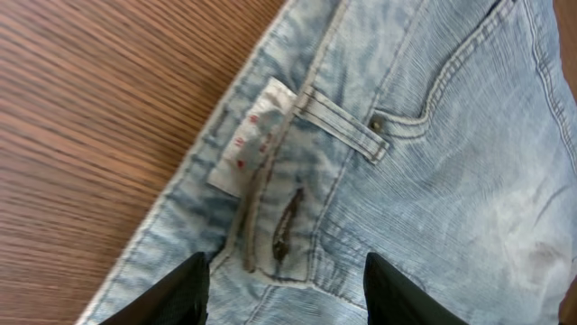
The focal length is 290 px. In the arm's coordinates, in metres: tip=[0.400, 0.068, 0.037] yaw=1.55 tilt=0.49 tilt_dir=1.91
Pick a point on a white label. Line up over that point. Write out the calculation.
White label: pixel (239, 162)
Where the gripper would land: (241, 209)
Error right in the image ≈ 0.001 m
Error up in the image ≈ 0.023 m
Image right, in the arm's axes = (cos(yaw), sin(yaw)) = (cos(1.55), sin(1.55)) = (0.021, 1.000)
Image up, in the arm's axes = (-sin(yaw), cos(yaw)) = (-1.000, 0.021)
Move = error right * image right + error up * image up = 0.001 * (0.021, 1.000) + 0.023 * (-1.000, 0.021) = (-0.023, 0.001) m
Target = tip + move = (0.400, 0.068) + (-0.023, 0.001) = (0.377, 0.069) m
Length of the move = sqrt((-0.023)^2 + 0.001^2) = 0.023 m
Lined up before the move (within 0.02 m)? 0.023 >= 0.02, so no
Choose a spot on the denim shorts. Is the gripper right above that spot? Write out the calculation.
Denim shorts: pixel (383, 145)
Where the gripper would land: (241, 209)
Error right in the image ≈ 0.080 m
Error up in the image ≈ 0.024 m
Image right, in the arm's axes = (cos(yaw), sin(yaw)) = (cos(1.55), sin(1.55)) = (0.021, 1.000)
Image up, in the arm's axes = (-sin(yaw), cos(yaw)) = (-1.000, 0.021)
Move = error right * image right + error up * image up = 0.080 * (0.021, 1.000) + 0.024 * (-1.000, 0.021) = (-0.022, 0.081) m
Target = tip + move = (0.400, 0.068) + (-0.022, 0.081) = (0.378, 0.149) m
Length of the move = sqrt((-0.022)^2 + 0.081^2) = 0.084 m
Lined up (within 0.02 m)? 0.084 >= 0.02, so no
